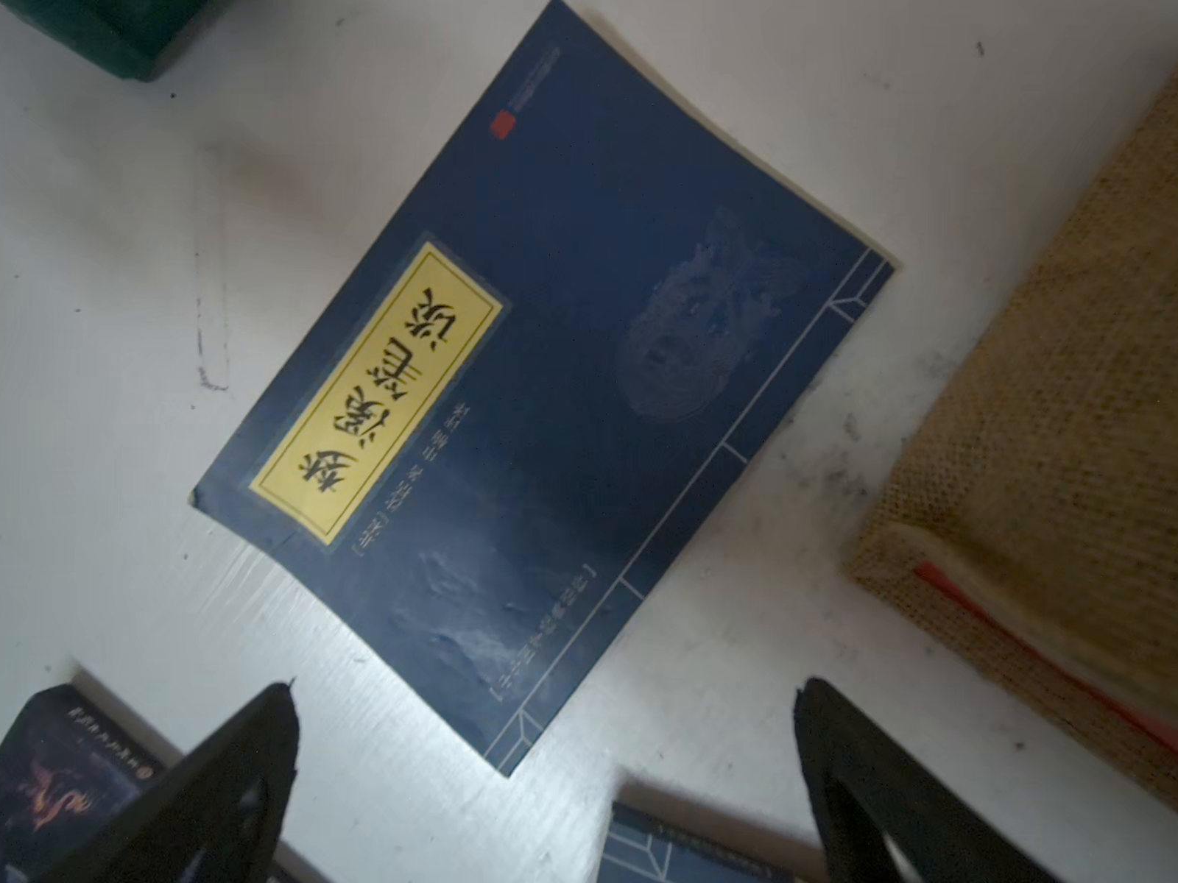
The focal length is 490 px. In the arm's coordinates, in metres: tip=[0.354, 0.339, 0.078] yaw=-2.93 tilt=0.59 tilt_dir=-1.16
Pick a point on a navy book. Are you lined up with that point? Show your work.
Navy book: pixel (542, 367)
Where the gripper would land: (563, 628)
Error right in the picture ≈ -0.007 m
Error up in the picture ≈ 0.077 m
Picture right, in the arm's axes = (cos(yaw), sin(yaw)) = (cos(-2.93), sin(-2.93)) = (-0.978, -0.210)
Picture up, in the arm's axes = (-sin(yaw), cos(yaw)) = (0.210, -0.978)
Move = error right * picture right + error up * picture up = -0.007 * (-0.978, -0.210) + 0.077 * (0.210, -0.978) = (0.023, -0.074) m
Target = tip + move = (0.354, 0.339) + (0.023, -0.074) = (0.377, 0.265) m
Length of the move = sqrt(0.023^2 + (-0.074)^2) = 0.077 m
Lined up (within 0.02 m)? 0.077 >= 0.02, so no
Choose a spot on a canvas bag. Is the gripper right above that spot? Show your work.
Canvas bag: pixel (1080, 398)
Where the gripper would land: (563, 628)
Error right in the picture ≈ 0.112 m
Error up in the picture ≈ 0.060 m
Picture right, in the arm's axes = (cos(yaw), sin(yaw)) = (cos(-2.93), sin(-2.93)) = (-0.978, -0.210)
Picture up, in the arm's axes = (-sin(yaw), cos(yaw)) = (0.210, -0.978)
Move = error right * picture right + error up * picture up = 0.112 * (-0.978, -0.210) + 0.060 * (0.210, -0.978) = (-0.097, -0.082) m
Target = tip + move = (0.354, 0.339) + (-0.097, -0.082) = (0.257, 0.257) m
Length of the move = sqrt((-0.097)^2 + (-0.082)^2) = 0.127 m
Lined up (within 0.02 m)? 0.127 >= 0.02, so no
